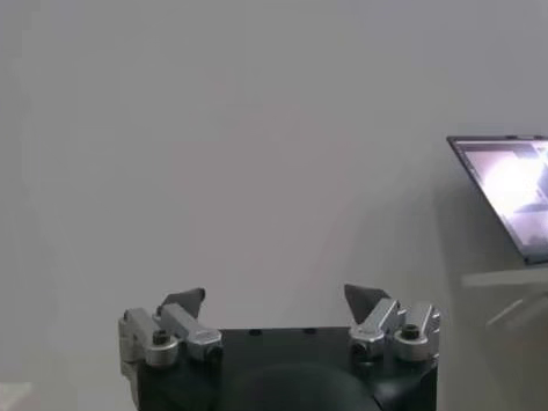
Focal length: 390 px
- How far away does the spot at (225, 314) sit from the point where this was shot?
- ~0.604m
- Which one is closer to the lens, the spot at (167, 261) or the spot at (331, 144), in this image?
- The spot at (167, 261)
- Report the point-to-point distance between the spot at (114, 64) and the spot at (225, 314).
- ~0.453m
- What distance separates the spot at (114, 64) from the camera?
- ~0.640m
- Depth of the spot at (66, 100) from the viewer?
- ~0.608m
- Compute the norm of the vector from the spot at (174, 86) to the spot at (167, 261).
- ~0.299m
